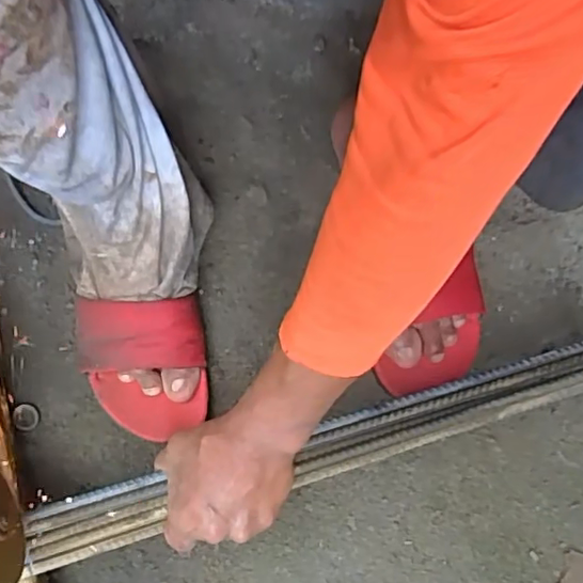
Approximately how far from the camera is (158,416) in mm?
536

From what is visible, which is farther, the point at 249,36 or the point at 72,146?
the point at 249,36

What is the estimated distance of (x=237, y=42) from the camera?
70.5cm

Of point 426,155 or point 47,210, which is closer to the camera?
point 426,155

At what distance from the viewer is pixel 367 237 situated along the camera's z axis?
318mm

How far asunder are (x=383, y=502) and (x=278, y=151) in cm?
36.8

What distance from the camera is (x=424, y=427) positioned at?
490 mm

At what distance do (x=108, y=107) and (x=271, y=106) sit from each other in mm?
292

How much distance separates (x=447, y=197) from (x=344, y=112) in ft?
1.118

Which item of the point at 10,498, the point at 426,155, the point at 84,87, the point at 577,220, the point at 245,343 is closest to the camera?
the point at 426,155

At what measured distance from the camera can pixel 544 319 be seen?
60.7 cm

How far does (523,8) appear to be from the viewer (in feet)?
0.784

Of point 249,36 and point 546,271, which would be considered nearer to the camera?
point 546,271

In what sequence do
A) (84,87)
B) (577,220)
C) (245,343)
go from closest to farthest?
(84,87)
(245,343)
(577,220)

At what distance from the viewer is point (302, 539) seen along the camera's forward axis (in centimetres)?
51.7

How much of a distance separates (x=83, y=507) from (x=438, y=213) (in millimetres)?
357

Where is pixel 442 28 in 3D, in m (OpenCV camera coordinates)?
(0.056, -0.095, 0.255)

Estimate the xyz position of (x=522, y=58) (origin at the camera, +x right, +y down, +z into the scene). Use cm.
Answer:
(8.6, -8.3, 25.1)

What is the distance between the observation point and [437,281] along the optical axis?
0.334 metres

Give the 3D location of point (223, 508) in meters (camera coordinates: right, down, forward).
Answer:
(-0.051, 0.164, 0.429)

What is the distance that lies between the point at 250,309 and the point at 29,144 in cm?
27.6

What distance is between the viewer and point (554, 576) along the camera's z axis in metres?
0.513

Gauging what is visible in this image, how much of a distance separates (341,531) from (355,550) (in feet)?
0.069
